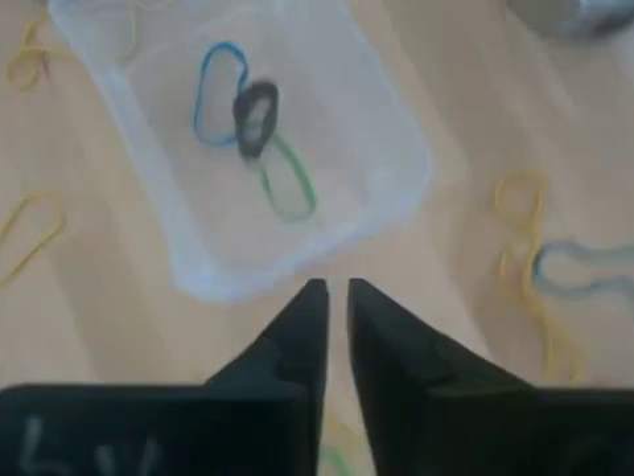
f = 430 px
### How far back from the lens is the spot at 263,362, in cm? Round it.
7 cm.

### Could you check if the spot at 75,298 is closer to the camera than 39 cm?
Yes.

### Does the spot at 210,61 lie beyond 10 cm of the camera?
Yes.

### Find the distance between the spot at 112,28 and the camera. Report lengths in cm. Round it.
29 cm.

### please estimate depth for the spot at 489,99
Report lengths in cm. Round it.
31 cm.

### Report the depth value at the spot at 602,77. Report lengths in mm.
315 mm.

